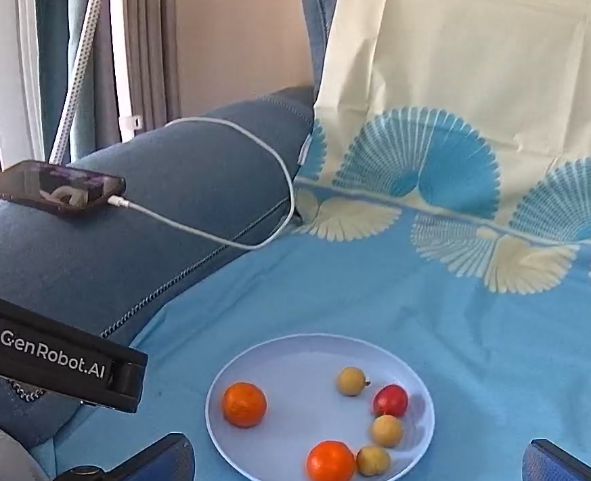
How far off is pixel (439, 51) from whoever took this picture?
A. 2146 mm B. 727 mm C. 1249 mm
B. 727 mm
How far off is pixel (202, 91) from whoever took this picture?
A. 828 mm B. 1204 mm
B. 1204 mm
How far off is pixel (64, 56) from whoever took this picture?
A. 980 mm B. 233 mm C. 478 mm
A. 980 mm
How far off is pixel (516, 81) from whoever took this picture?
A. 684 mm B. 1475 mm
A. 684 mm
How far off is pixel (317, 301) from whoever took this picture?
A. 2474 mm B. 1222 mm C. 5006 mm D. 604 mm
D. 604 mm
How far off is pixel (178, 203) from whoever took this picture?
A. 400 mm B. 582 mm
B. 582 mm
